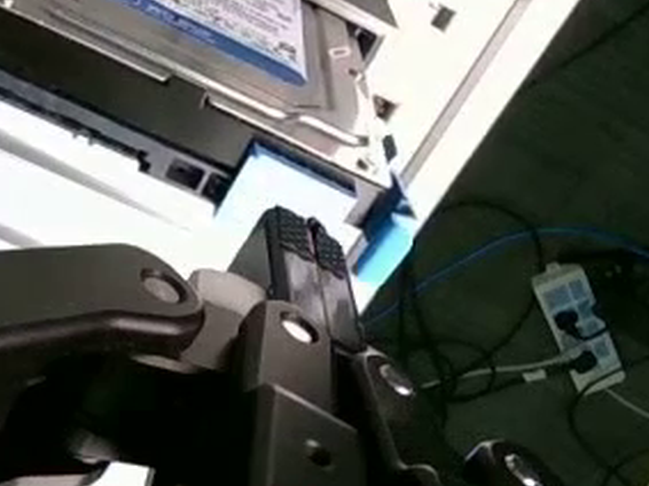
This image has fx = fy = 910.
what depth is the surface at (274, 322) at Somewhere near 12 cm.
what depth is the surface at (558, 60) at Somewhere near 121 cm.
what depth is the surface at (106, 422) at Somewhere near 11 cm.
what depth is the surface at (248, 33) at Somewhere near 24 cm.
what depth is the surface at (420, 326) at Somewhere near 140 cm.
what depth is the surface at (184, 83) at Somewhere near 19 cm.
